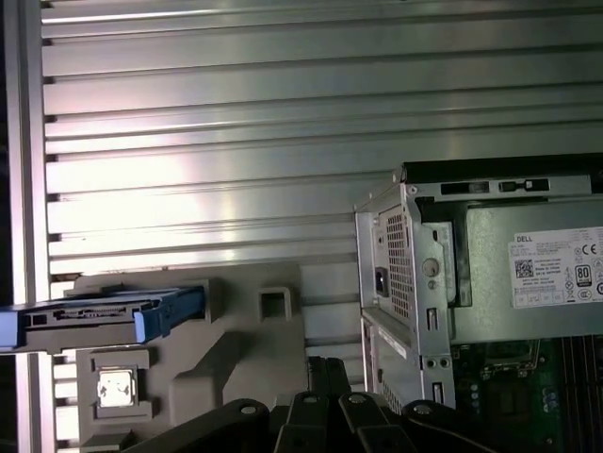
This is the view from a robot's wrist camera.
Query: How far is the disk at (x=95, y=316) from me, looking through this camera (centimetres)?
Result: Around 21.0 cm.
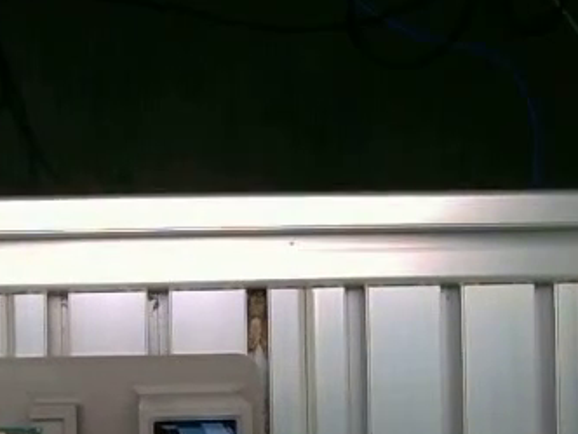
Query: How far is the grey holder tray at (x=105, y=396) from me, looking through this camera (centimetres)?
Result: Around 25.3 cm.
